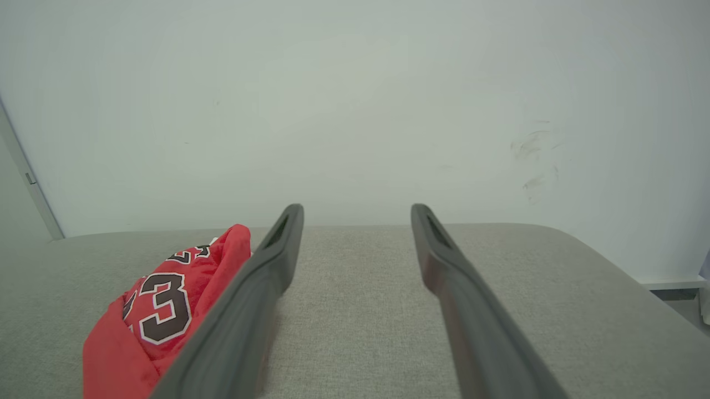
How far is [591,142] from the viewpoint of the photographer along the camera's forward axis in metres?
0.610

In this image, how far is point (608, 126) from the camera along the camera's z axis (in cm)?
59.7

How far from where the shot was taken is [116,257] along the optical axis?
455 millimetres

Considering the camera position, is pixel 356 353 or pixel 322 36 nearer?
pixel 356 353

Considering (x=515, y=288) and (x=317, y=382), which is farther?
(x=515, y=288)

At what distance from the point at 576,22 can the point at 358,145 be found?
531 millimetres

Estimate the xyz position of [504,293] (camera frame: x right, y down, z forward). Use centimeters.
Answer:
(18.5, 11.9, 32.3)

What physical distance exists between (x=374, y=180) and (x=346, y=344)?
17.95 inches

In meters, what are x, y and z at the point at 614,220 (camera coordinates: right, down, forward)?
(0.674, 0.062, 0.665)

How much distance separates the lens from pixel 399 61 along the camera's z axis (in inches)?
23.15

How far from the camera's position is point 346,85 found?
2.005ft

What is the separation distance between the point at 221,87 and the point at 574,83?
806 mm

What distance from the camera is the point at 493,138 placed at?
624mm

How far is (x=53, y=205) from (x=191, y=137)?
57.3 cm

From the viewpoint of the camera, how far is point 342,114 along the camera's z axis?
24.88 inches

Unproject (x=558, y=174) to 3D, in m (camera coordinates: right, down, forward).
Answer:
(0.499, -0.053, 0.639)

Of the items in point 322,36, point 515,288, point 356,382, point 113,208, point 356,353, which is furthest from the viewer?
point 113,208

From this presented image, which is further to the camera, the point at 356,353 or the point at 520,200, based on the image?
the point at 520,200

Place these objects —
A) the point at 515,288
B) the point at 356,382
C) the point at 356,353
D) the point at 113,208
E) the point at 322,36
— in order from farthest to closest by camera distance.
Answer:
the point at 113,208 > the point at 322,36 > the point at 515,288 > the point at 356,353 > the point at 356,382

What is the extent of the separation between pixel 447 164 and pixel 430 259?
2.003 feet

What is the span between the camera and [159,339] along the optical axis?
243mm

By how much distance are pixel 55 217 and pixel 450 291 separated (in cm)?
123.5

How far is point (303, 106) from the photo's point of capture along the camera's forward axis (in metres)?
0.633
